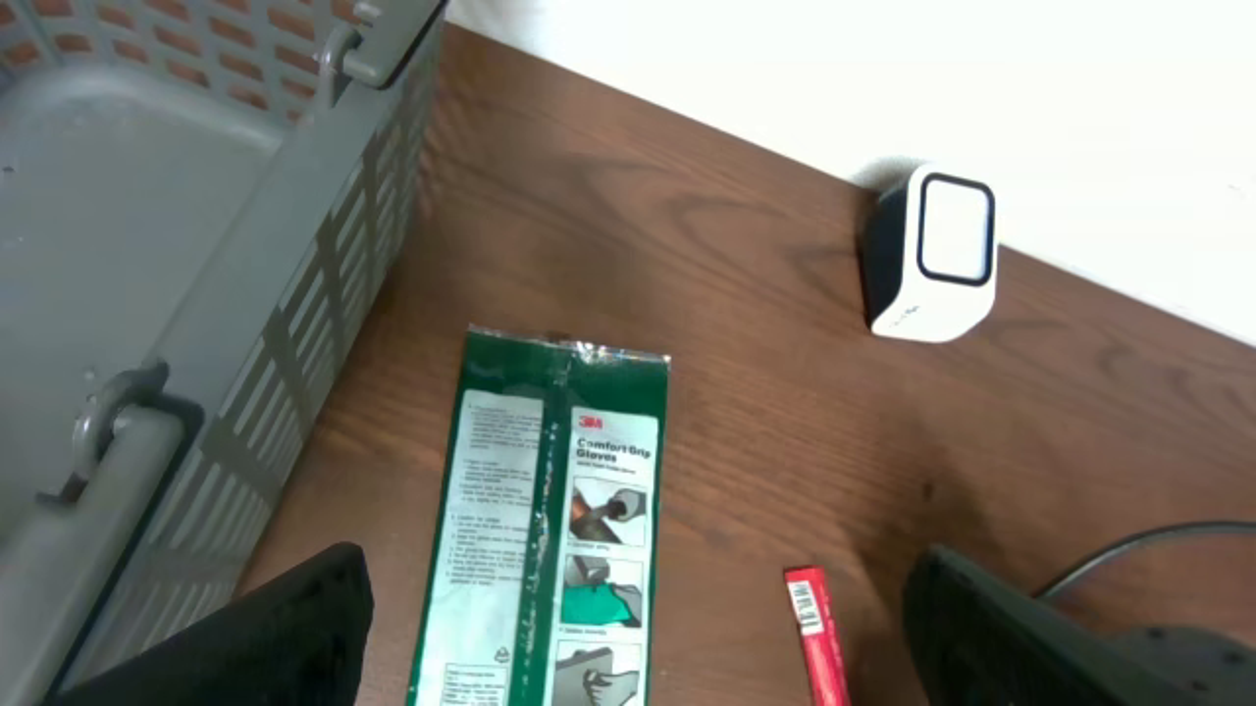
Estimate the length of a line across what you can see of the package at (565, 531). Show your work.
Physical size ≈ 13.6 cm
Edges: (439, 516), (654, 543)
Apparent size = √((654 - 439)² + (543 - 516)²) = 217 px
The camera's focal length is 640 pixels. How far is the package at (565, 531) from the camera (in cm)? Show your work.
Distance from the camera = focal length · physical size / apparent size = 640 · 13.6 / 217 = 40.1 cm
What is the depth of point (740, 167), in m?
0.558
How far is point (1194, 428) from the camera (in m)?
0.608
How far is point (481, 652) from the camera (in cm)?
36.5
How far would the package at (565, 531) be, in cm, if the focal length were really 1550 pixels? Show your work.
Distance from the camera = focal length · physical size / apparent size = 1550 · 13.6 / 217 = 97.1 cm
